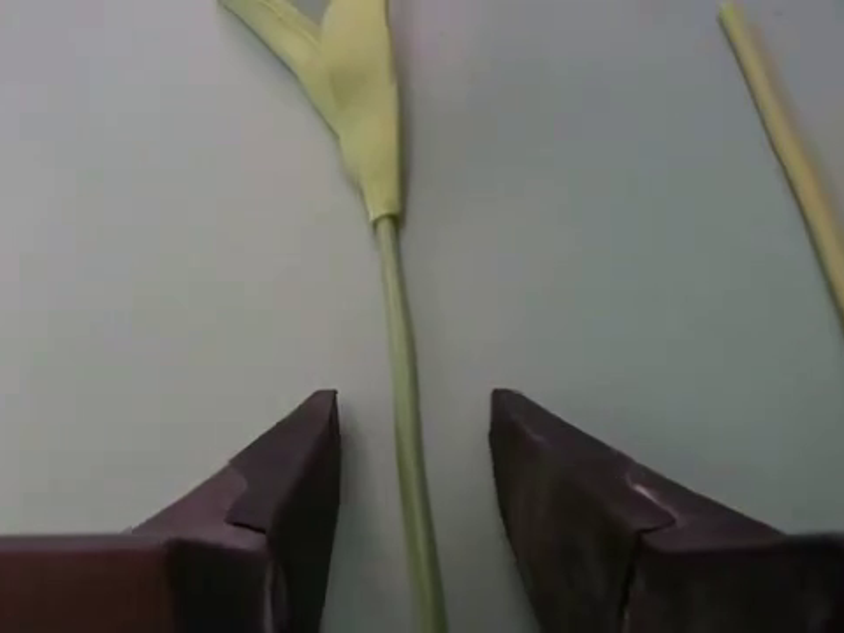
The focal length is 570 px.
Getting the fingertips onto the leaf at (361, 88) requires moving 0.011 meters left, 0.061 meters up and 0.043 meters forward.
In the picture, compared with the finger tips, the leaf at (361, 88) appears higher.
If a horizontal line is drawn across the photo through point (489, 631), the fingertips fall above it.
